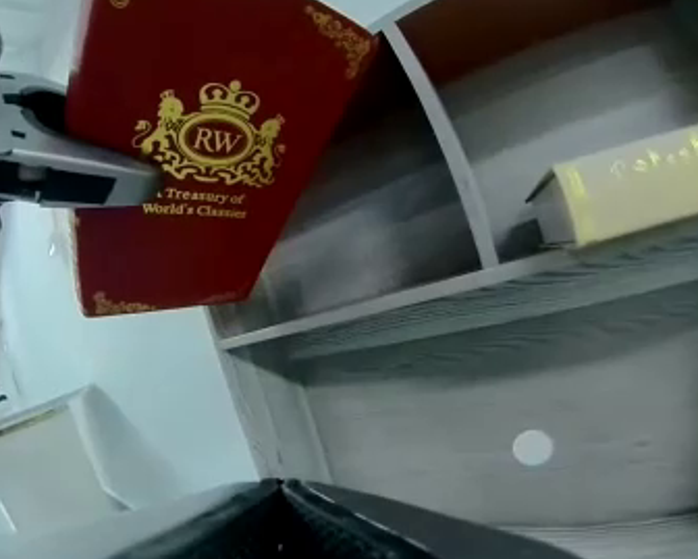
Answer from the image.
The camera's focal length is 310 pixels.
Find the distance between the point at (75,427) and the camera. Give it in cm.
Approx. 63.3 cm
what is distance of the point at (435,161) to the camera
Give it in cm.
Approx. 35.0 cm
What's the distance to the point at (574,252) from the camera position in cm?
Approx. 18.3 cm
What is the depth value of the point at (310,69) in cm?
Approx. 18.2 cm
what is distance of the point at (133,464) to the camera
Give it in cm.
Approx. 83.4 cm
